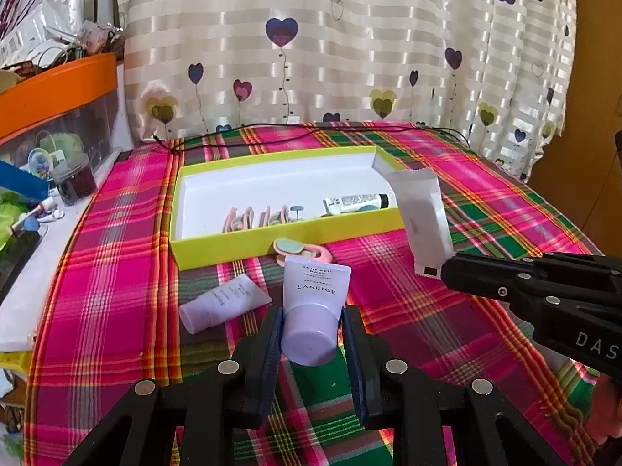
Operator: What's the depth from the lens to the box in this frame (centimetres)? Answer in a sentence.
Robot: The depth is 25.2 cm.
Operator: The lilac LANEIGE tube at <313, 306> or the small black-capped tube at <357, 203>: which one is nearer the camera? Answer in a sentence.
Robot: The lilac LANEIGE tube is nearer.
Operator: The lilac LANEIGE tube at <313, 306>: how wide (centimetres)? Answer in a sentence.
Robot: I'd say 2.5 cm.
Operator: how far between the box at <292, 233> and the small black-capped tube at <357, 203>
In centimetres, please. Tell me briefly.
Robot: Best guess: 9.2 cm.
